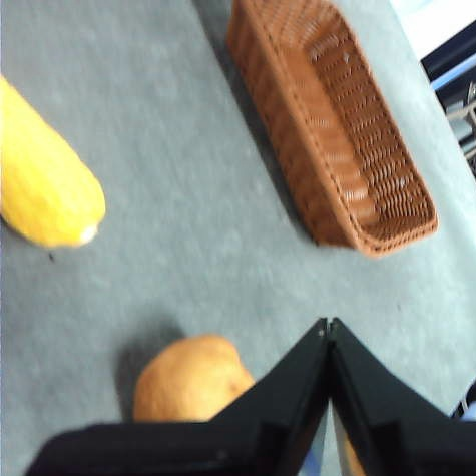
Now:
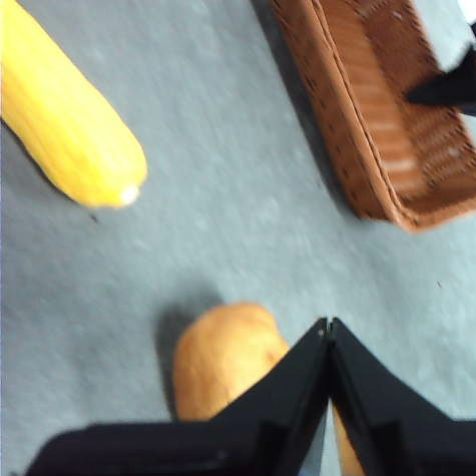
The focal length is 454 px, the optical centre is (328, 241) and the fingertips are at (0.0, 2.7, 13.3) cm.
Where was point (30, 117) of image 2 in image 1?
out of view
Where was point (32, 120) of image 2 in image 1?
out of view
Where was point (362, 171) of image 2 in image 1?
[323, 201]
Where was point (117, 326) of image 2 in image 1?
[75, 365]
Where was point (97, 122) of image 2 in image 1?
[57, 166]
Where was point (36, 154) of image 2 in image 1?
out of view
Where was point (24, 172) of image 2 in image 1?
out of view
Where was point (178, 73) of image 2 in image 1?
[139, 114]
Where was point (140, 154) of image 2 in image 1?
[100, 193]
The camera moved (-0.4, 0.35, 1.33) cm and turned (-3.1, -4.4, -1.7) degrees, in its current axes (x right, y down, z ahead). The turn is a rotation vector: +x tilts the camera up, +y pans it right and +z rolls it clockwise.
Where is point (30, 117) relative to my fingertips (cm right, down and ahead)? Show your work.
Same point in image 1: out of view, so can't triangulate
Depth by eye ≈ 21.2 cm
Right of the camera = (x - centre x) × depth / focal length = (30 - 328) × 21.2 / 454 = -13.9 cm
Down from the camera = (y - centre y) × depth / focal length = (117 - 241) × 21.2 / 454 = -5.8 cm
From the fingertips = (right, down, depth) - fingertips = (-13.9, -5.8, 21.2) - (0.0, 2.7, 13.3) = (-13.9, -8.5, 7.9) cm
Between the fingers? no
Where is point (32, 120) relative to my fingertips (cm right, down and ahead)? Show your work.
Same point in image 1: out of view, so can't triangulate
Depth by eye ≈ 21.2 cm
Right of the camera = (x - centre x) × depth / focal length = (32 - 328) × 21.2 / 454 = -13.8 cm
Down from the camera = (y - centre y) × depth / focal length = (120 - 241) × 21.2 / 454 = -5.7 cm
From the fingertips = (right, down, depth) - fingertips = (-13.8, -5.7, 21.2) - (0.0, 2.7, 13.3) = (-13.8, -8.4, 7.9) cm
Between the fingers? no
